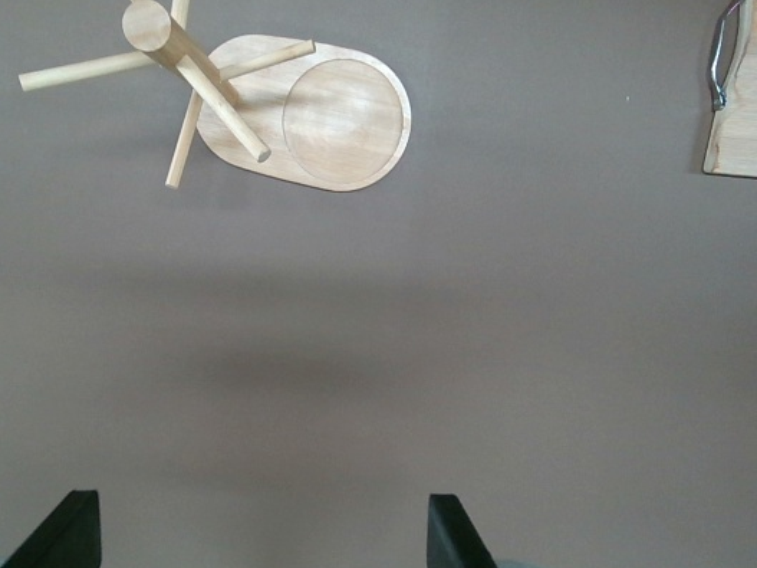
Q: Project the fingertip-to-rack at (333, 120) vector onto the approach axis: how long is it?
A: 15.6 inches
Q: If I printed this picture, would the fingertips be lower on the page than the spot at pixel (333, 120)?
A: Yes
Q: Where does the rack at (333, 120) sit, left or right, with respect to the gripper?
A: Right
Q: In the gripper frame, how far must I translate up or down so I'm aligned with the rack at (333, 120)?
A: 7.7 inches up
